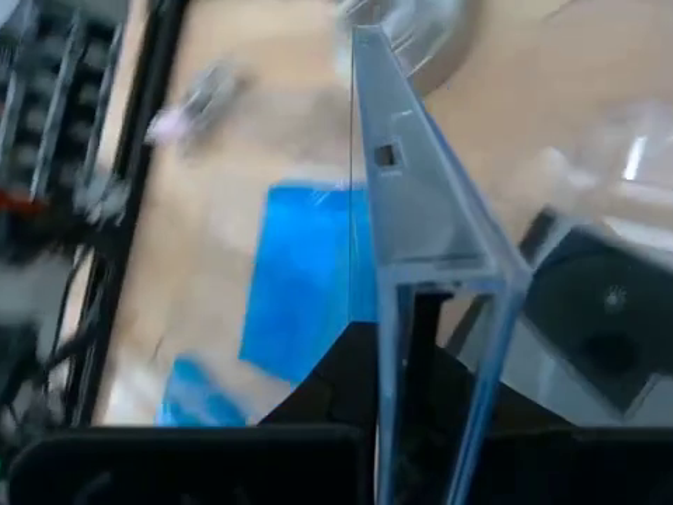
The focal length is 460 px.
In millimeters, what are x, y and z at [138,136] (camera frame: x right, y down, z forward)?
(-285, -166, 658)

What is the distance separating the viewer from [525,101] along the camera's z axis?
0.329 meters

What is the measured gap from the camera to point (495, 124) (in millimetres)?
342

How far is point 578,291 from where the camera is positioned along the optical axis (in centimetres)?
27.9

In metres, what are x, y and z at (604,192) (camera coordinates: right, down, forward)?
(0.170, -0.038, 0.287)

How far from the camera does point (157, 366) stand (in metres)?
0.591

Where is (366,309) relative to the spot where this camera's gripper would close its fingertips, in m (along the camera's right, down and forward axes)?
(0.012, 0.025, 0.247)

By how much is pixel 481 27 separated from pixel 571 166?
0.446 ft

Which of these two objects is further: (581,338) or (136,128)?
(136,128)

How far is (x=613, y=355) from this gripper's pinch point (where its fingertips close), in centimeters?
21.5

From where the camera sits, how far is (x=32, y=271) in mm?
559

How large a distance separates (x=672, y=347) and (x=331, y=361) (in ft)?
0.816

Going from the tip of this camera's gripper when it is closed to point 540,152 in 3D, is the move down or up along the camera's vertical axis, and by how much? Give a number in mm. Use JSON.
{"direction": "up", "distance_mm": 89}

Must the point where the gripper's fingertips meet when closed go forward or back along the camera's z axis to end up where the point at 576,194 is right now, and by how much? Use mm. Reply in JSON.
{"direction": "forward", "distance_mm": 189}

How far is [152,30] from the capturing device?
668mm

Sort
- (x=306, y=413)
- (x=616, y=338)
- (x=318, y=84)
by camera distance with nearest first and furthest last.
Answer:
(x=306, y=413)
(x=616, y=338)
(x=318, y=84)

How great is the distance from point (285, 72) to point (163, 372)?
39.4 centimetres

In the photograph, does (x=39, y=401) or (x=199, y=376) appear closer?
(x=39, y=401)

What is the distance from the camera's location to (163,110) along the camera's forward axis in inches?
25.44

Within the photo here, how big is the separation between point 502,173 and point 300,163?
0.676ft

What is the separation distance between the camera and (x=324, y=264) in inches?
15.31

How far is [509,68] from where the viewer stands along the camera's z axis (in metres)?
0.339

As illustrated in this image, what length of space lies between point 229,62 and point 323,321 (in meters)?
0.350

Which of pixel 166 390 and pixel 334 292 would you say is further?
pixel 166 390

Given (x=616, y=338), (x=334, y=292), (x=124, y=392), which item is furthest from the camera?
(x=124, y=392)

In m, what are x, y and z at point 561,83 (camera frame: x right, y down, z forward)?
(0.155, -0.117, 0.314)

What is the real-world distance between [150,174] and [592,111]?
55.9cm
